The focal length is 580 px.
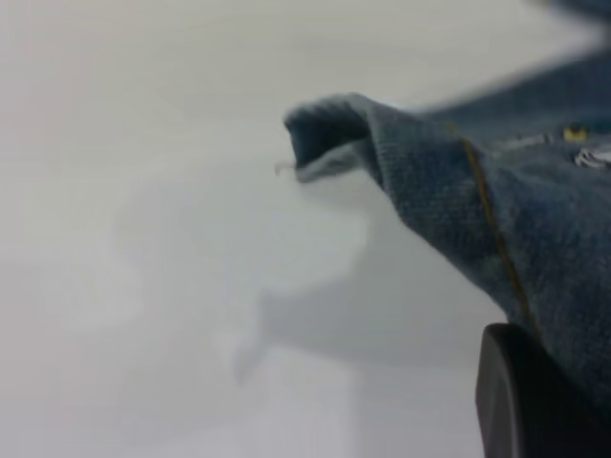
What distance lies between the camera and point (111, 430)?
1.135 feet

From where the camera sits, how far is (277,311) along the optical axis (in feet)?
1.042

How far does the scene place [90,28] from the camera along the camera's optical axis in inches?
13.38

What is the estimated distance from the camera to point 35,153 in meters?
0.351

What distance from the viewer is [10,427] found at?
14.29 inches

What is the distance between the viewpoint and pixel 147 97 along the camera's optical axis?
33.3cm

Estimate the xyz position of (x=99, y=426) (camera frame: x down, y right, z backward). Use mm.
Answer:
(113, -125, -348)

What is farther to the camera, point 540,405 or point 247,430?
point 247,430

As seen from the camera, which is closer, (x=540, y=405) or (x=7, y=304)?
(x=540, y=405)

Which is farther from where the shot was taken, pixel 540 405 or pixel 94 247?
pixel 94 247

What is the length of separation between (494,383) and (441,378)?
0.620 feet

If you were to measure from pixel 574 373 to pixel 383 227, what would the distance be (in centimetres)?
19.9

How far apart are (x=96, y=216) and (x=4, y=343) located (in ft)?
0.334

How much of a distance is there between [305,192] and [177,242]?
0.081 meters

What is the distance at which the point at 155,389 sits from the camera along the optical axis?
33.9 cm

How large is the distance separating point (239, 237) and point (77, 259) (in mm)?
101

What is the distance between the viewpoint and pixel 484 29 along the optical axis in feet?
0.934

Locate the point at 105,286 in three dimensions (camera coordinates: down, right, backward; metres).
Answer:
(0.030, -0.120, -0.344)

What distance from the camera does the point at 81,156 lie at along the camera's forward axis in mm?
344

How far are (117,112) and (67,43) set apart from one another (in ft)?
0.168

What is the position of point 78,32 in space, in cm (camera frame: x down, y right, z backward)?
(-11.7, -13.5, -34.1)
